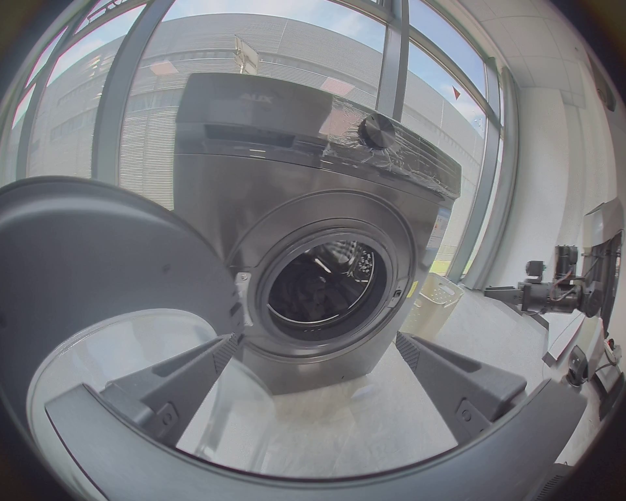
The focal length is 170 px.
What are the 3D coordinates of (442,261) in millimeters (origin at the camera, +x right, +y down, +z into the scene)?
(1356, 122, 1492)

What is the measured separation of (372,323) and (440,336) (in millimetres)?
851

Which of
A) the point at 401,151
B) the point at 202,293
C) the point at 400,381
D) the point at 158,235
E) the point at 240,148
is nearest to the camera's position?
the point at 158,235

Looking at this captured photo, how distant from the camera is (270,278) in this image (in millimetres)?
289

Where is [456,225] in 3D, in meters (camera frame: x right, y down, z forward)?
(1.455, -0.242, 1.367)

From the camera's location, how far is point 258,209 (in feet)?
0.764

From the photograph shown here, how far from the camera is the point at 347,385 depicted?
56.2 centimetres

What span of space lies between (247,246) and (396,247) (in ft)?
0.986

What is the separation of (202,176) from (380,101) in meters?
1.075

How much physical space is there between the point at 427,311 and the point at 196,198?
863mm

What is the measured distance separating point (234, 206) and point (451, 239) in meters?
1.940

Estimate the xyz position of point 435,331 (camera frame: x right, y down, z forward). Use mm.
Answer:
(696, 461, 762)

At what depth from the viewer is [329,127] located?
0.203 metres

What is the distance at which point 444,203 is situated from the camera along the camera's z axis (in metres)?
0.330

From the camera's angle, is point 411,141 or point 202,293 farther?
point 411,141

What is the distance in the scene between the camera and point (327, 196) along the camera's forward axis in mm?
254

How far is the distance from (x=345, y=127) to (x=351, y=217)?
146mm

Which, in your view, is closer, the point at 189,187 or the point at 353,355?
the point at 189,187

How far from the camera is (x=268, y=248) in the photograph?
0.879ft

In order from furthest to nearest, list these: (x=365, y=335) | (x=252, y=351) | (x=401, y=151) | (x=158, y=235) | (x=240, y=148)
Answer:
(x=365, y=335) > (x=252, y=351) > (x=401, y=151) > (x=240, y=148) > (x=158, y=235)

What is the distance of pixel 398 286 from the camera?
0.409 meters

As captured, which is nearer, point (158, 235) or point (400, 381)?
point (158, 235)

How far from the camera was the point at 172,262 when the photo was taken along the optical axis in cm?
11.2
